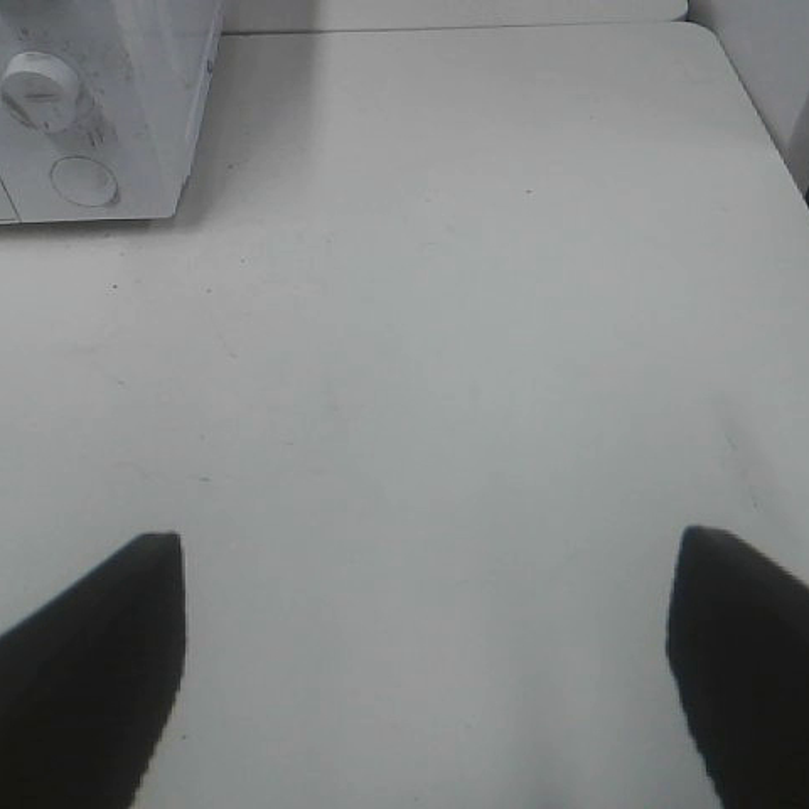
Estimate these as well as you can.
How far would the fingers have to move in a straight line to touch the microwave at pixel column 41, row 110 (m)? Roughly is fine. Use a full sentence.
The Euclidean distance from the gripper fingertips to the microwave is 0.41 meters.
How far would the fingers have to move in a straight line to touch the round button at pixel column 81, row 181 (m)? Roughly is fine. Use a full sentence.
The Euclidean distance from the gripper fingertips to the round button at pixel column 81, row 181 is 0.45 meters.
